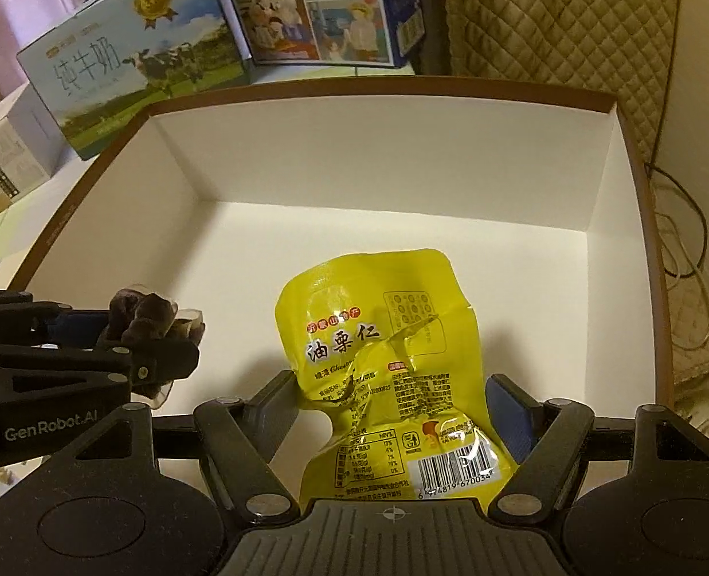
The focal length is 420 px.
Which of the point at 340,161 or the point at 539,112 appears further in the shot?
the point at 340,161

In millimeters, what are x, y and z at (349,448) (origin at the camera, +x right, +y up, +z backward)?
(-2, -48, -121)

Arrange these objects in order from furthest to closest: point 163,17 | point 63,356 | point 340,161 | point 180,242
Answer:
point 163,17, point 180,242, point 340,161, point 63,356

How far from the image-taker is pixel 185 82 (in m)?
0.475

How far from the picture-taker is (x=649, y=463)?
5.8 centimetres

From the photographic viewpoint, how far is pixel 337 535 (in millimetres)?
53

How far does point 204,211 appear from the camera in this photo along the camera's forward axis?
376 mm

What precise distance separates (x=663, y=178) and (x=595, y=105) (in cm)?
62.9

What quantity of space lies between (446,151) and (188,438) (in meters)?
0.228

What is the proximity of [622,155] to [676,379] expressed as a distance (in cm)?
47.8

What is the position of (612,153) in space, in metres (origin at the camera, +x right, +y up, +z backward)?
(0.142, 0.075, -0.198)

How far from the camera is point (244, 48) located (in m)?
0.497

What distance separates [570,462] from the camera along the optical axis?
6.6cm

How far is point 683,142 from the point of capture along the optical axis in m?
0.553

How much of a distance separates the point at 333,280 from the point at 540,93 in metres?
0.162

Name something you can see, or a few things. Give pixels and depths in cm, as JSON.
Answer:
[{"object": "yellow snack packet", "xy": [383, 358], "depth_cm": 13.3}]

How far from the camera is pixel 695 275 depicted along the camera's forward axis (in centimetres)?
55.1

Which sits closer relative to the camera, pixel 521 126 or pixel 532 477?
pixel 532 477
